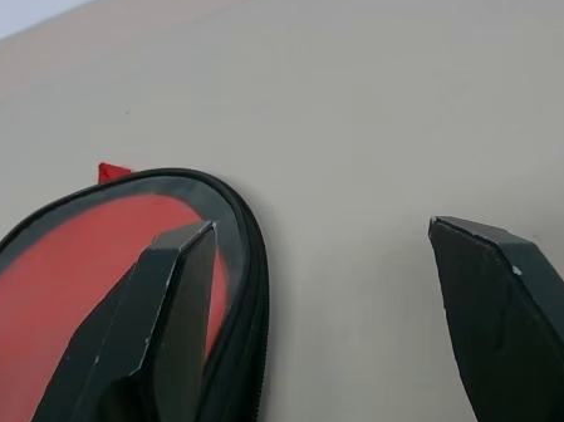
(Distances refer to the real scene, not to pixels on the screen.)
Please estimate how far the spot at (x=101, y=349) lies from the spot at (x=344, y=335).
approx. 12.4 cm
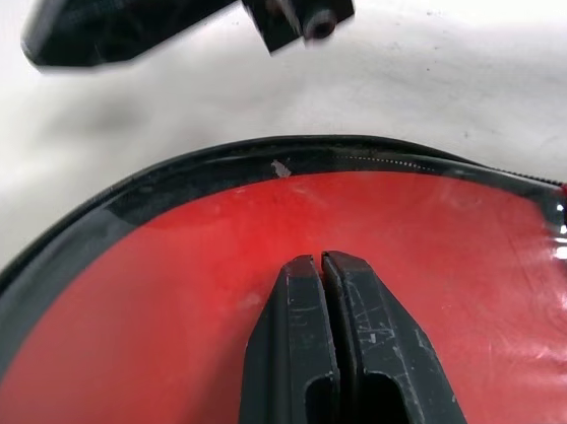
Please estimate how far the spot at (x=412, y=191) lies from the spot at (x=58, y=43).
approx. 11.3 cm
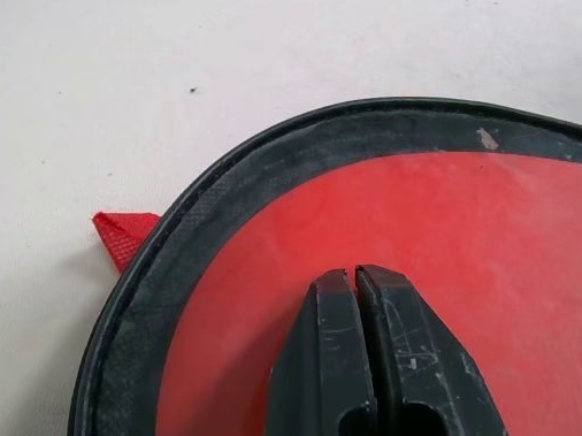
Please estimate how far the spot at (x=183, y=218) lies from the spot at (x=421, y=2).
approx. 18.1 cm
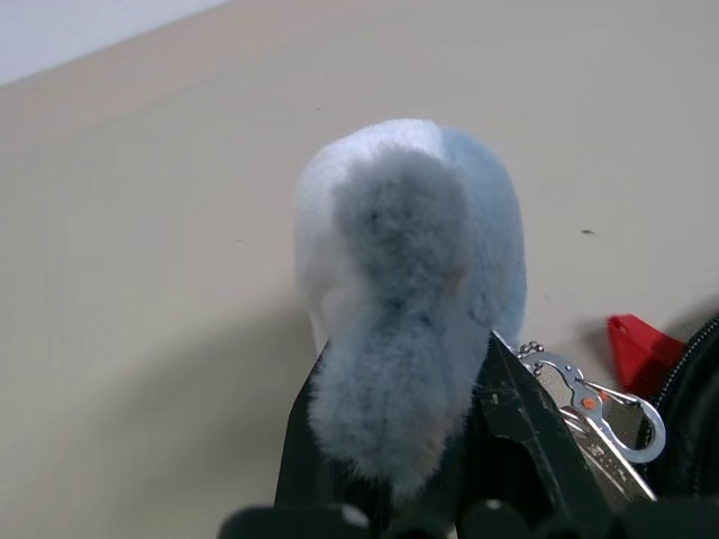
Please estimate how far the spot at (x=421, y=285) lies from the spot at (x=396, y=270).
approx. 0.4 cm
